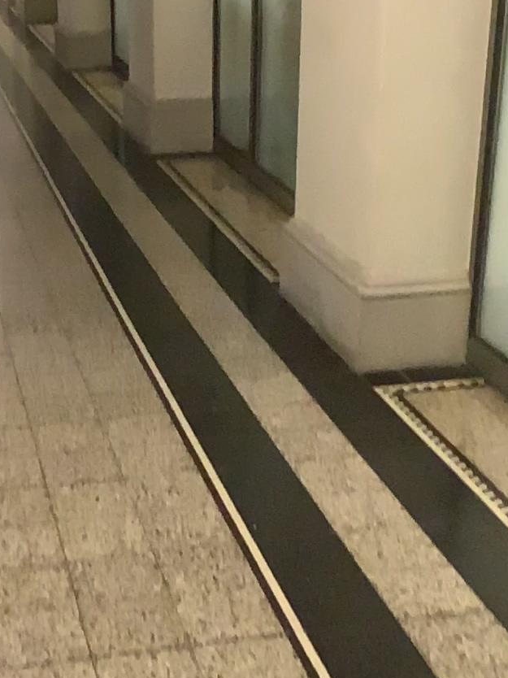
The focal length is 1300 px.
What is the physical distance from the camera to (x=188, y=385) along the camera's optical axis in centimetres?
395

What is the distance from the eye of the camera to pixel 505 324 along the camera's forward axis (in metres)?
3.95

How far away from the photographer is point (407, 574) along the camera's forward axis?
290 centimetres

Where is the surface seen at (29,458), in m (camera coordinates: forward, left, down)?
(3.42, 0.60, 0.32)

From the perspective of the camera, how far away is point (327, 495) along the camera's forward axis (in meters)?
3.26

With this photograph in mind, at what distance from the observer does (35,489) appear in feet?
10.7

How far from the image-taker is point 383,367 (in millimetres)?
4057

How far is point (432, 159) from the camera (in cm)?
396

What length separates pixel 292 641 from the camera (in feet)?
8.61

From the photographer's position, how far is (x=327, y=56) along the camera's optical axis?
13.0 feet
